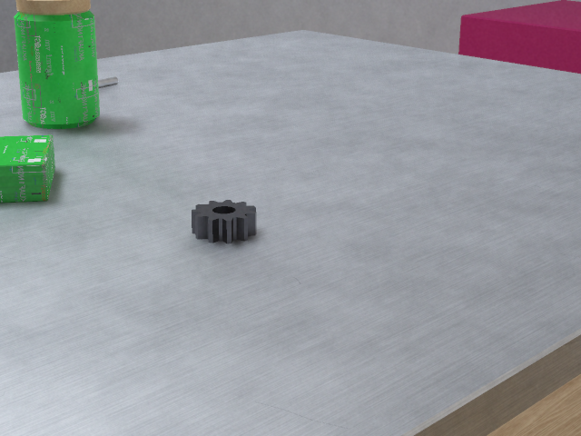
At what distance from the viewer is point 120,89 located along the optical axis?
109.9 cm

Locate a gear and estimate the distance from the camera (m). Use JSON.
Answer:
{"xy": [223, 221], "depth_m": 0.642}

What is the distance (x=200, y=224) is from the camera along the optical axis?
0.648 m

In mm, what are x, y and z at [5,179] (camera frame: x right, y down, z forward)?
(-209, -28, 713)

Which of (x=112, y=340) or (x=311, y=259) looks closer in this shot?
(x=112, y=340)

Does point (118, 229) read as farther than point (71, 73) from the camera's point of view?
No

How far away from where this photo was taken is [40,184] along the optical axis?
0.718 metres

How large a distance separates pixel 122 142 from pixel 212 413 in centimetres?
48.5

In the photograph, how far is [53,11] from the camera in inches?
34.94

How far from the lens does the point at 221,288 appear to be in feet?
1.884

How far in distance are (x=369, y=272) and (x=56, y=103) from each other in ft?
1.431

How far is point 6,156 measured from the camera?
0.731 m

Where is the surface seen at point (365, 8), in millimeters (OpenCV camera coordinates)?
(282, -789, 3664)

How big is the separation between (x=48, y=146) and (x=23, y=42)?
0.189 meters

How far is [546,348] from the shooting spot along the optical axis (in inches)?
19.89

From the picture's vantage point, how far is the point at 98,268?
602 mm

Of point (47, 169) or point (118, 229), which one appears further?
point (47, 169)

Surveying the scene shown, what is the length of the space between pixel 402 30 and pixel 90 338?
3218 millimetres
